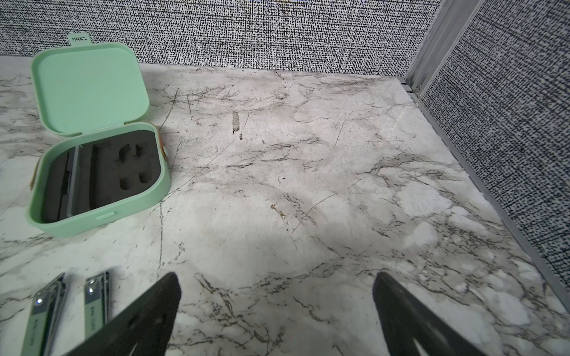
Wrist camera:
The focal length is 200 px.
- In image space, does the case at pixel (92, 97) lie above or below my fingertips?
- The case at pixel (92, 97) appears above the fingertips in the picture.
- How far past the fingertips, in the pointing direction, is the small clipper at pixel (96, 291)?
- The small clipper at pixel (96, 291): 2.7 cm.
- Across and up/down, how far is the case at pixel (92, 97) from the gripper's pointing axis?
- You'd move 20.8 cm left and 5.9 cm up.
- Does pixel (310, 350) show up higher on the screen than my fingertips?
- Nope.
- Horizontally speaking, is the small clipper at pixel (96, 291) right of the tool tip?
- Nope.
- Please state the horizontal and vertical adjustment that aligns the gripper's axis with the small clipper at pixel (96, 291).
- Go 12.9 cm left and 4.5 cm down.
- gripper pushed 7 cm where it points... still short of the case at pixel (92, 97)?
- Yep.
